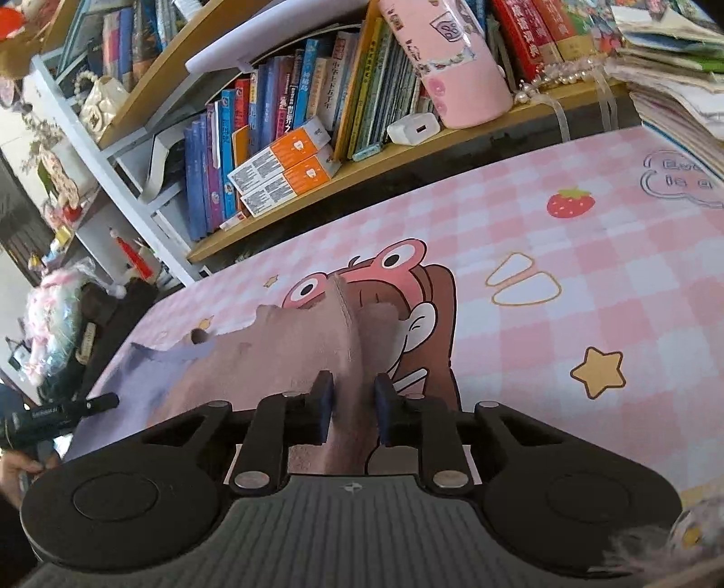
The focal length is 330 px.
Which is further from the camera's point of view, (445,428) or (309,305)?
(309,305)

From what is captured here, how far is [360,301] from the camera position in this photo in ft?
0.80

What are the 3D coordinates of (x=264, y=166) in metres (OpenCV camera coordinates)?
(-0.112, -0.177, 0.411)

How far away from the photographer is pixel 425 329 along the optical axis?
0.19 metres

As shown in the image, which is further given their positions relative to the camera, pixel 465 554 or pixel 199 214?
pixel 199 214

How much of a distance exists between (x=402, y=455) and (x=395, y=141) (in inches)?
13.57

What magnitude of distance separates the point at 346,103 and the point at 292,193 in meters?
0.14

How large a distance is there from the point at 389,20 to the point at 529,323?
12.11 inches

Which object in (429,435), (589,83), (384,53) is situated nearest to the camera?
(429,435)

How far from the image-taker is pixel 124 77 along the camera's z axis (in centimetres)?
38.5

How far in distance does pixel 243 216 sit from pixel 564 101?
0.48 m

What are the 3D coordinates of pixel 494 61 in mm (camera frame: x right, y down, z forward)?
(144, -239, 252)

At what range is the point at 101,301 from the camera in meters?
0.61

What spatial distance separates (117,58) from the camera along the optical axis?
0.35m

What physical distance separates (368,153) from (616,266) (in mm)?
325

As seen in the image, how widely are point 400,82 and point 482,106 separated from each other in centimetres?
12.0

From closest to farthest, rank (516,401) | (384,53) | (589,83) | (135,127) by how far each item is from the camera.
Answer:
1. (516,401)
2. (589,83)
3. (384,53)
4. (135,127)

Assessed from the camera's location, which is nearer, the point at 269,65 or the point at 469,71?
the point at 469,71

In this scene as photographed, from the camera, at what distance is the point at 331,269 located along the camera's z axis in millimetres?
309

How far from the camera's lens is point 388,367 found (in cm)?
18.1

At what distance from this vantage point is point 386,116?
1.221ft

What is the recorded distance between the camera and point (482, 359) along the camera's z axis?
0.495 ft

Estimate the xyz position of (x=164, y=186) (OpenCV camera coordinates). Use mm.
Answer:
(-332, -205, 516)
